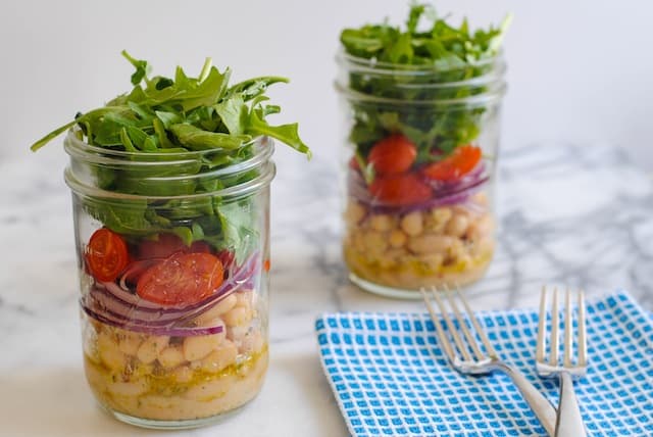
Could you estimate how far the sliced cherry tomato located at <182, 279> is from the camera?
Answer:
Roughly 61.4 cm.
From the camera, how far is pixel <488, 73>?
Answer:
Roughly 76.0 cm.
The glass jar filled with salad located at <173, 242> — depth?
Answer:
Roughly 61.1 cm.
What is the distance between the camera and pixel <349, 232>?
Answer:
Roughly 79.8 cm.
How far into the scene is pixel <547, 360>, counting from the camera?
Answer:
Roughly 68.8 cm.
